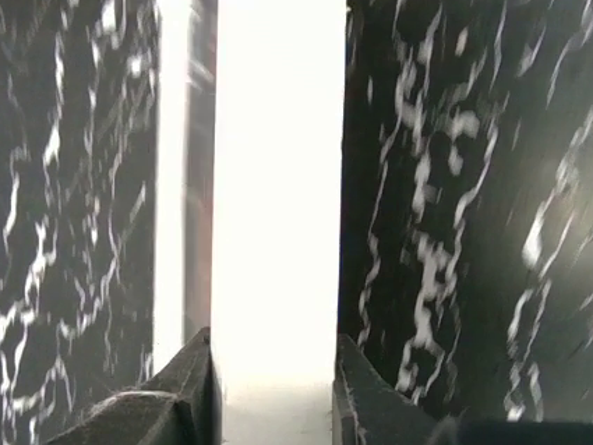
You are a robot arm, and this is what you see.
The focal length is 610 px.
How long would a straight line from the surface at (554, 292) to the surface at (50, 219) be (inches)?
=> 14.8
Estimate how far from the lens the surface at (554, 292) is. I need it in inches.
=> 12.8
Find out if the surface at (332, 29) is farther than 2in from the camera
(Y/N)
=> Y.
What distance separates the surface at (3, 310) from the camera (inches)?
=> 20.0
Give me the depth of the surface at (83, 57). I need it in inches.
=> 18.9
